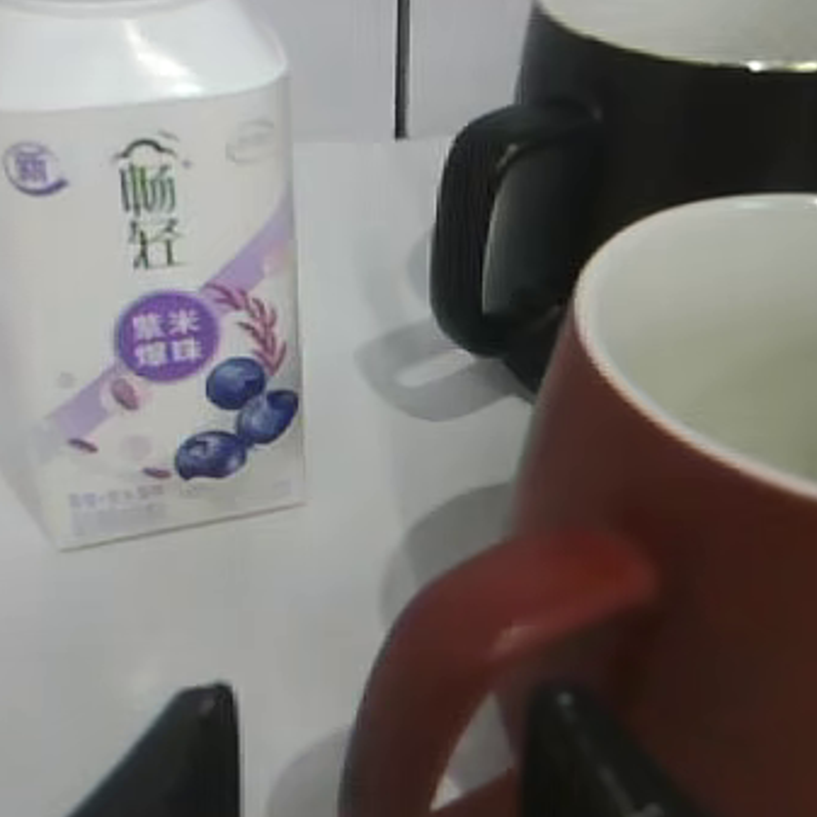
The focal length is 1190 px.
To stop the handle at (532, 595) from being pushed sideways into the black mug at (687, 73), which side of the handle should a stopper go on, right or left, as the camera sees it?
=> Right
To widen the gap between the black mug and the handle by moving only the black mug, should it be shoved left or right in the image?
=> Right
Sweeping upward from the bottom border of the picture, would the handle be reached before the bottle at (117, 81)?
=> Yes
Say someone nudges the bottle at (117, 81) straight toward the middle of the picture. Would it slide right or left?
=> Right
